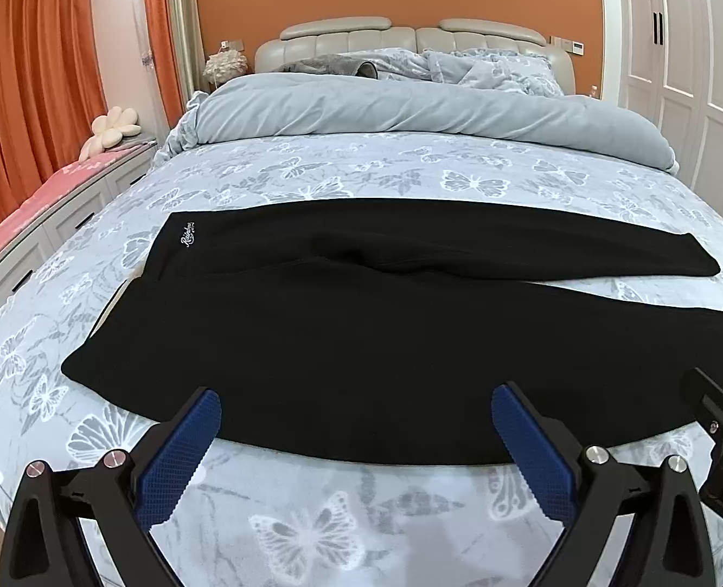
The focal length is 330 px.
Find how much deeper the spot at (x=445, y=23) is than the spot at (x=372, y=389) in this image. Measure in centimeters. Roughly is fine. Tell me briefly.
The spot at (x=445, y=23) is 114 cm farther back.
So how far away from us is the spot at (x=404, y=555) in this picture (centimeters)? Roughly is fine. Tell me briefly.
It's roughly 15 cm from the lens.
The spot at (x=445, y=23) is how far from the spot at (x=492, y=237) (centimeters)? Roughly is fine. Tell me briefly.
Around 178 cm, point to point.
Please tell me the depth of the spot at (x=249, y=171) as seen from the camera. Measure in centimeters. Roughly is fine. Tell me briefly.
Approximately 70 cm.
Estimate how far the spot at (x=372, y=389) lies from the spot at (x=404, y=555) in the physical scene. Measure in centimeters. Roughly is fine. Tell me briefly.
I'd say 13 cm.
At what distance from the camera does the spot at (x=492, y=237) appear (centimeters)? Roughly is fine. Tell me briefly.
Roughly 39 cm from the viewpoint.
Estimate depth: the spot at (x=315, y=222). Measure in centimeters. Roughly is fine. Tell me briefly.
About 44 cm.
